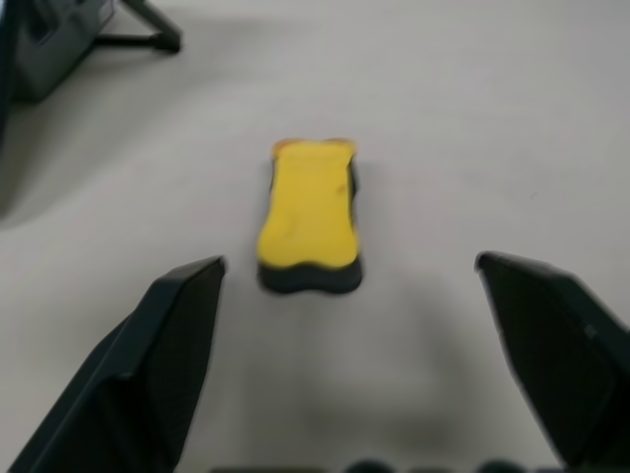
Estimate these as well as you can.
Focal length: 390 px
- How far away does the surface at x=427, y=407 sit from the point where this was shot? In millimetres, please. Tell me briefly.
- 107 mm.
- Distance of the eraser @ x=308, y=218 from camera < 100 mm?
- No
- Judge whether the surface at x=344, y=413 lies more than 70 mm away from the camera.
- Yes
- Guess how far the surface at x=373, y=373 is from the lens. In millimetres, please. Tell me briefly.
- Estimated at 114 mm.
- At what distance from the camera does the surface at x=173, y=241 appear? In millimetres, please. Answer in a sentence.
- Its depth is about 148 mm.
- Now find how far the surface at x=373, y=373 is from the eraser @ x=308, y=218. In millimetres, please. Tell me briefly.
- Best guess: 55 mm.
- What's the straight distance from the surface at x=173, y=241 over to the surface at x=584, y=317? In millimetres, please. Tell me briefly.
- Estimated: 129 mm.
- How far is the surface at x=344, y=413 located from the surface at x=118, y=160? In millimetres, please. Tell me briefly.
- ~148 mm
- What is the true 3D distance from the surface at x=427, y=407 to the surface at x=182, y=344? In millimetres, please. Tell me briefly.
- Close to 71 mm.
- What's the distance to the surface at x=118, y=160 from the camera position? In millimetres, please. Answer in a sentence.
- I'd estimate 179 mm.
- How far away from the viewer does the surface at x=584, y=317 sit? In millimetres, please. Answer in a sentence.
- I'd say 66 mm.
